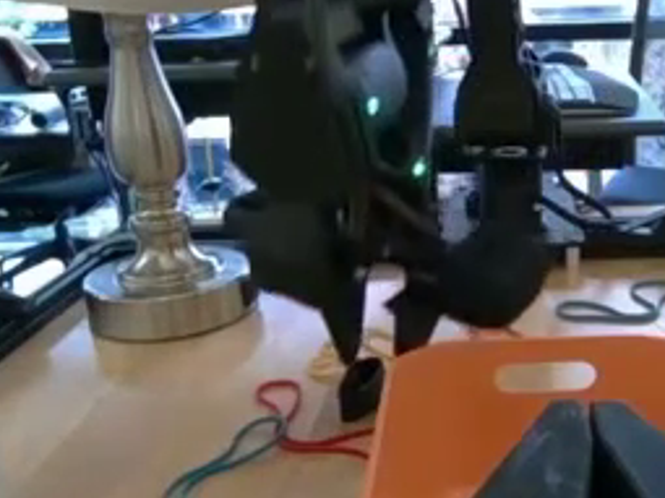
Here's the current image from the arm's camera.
(1) What's the as-the-crow-flies distance from the surface at 196,488 to the surface at 259,392? (in mm) A rough figure will do. Number only.
Solution: 106
(2) Depth of the surface at 295,379 from the viewer? (in mm) A rough figure will do. Number only.
Solution: 554
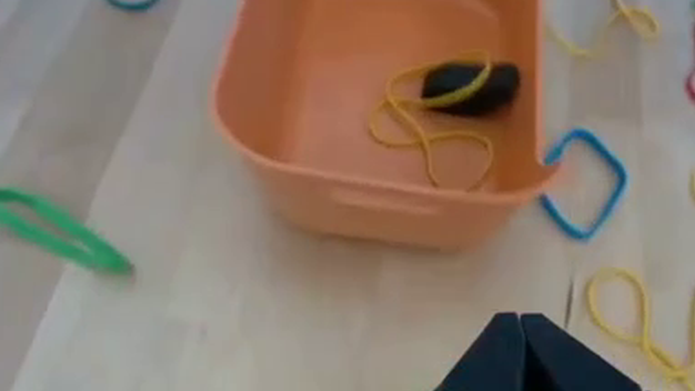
(3) What's the as-the-crow-flies distance from the surface at 177,137 to the surface at 31,246? (in mm) A rough figure will do. Number only.
Solution: 83
(4) Depth of the surface at 675,10 from the viewer? (in mm) A rough figure will do. Number only.
Solution: 384
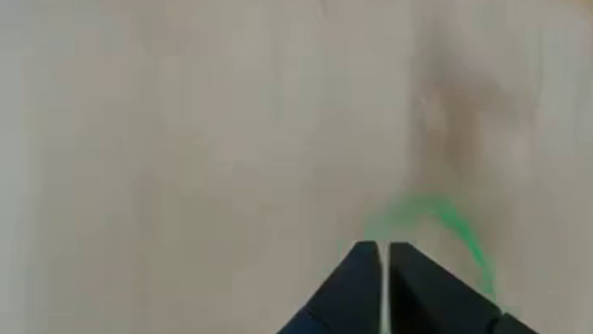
(5) What's the as-the-crow-flies distance from the surface at 93,321 to the surface at 587,270? (in mm) A rough figure will do. Number only.
Solution: 185
(6) Depth of the surface at 93,321 from the viewer? (in mm) A rough figure will do. Number only.
Solution: 202
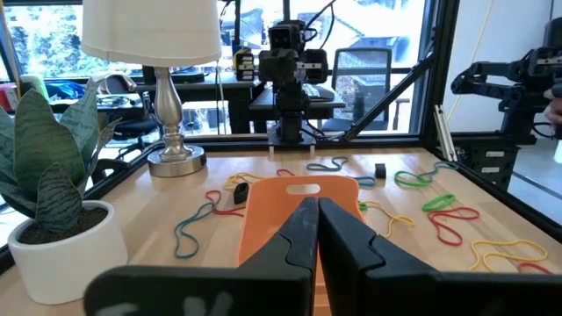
(7) What's the as-the-crow-flies distance from the surface at 16,231 to the surface at 357,22? (in mm) A rough figure will do. Number only.
Solution: 2708
(8) Depth of the surface at 357,22 from the viewer? (in mm) A rough figure will do. Number only.
Solution: 2484
